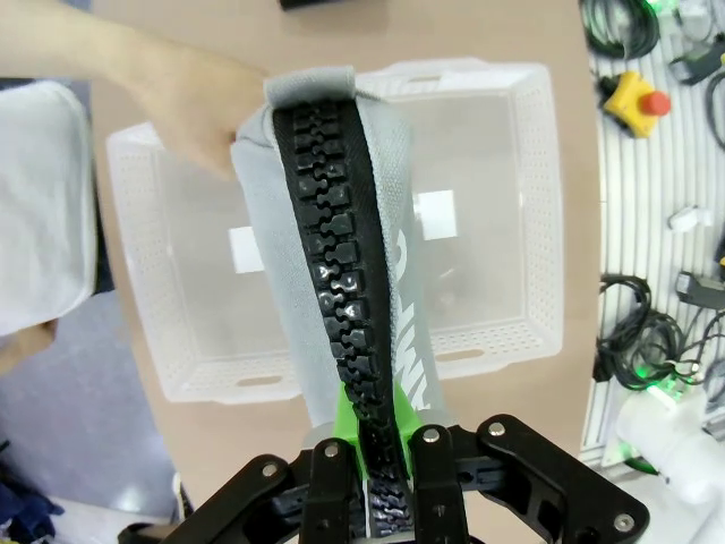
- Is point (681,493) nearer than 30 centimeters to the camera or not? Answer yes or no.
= No.
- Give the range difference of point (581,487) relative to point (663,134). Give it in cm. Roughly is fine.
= -44
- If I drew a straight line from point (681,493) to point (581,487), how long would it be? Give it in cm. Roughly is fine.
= 63
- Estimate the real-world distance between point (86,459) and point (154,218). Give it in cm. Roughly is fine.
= 197
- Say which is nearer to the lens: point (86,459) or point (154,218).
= point (154,218)
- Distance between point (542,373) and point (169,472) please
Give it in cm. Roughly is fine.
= 175
